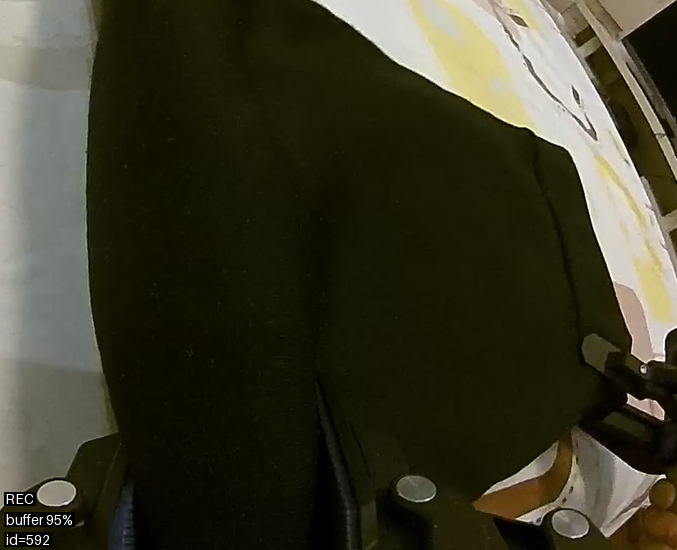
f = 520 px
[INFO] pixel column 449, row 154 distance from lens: 21.8 cm
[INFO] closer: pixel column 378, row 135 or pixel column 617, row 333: Pixel column 378, row 135
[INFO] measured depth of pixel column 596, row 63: 189.6 cm
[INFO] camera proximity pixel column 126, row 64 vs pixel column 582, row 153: Pixel column 126, row 64
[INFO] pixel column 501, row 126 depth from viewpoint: 28.7 cm
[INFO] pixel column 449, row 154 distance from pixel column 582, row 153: 50.2 cm
